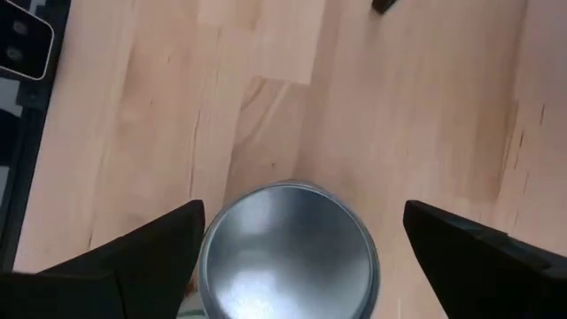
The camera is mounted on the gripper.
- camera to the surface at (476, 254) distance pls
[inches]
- Depth: 2.9 in.
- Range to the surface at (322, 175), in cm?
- Roughly 20.3 cm from the viewpoint.
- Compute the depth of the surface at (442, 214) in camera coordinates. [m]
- Approximately 0.090 m.
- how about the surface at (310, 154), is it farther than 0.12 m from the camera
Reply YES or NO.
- YES
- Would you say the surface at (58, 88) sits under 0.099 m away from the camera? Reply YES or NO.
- NO
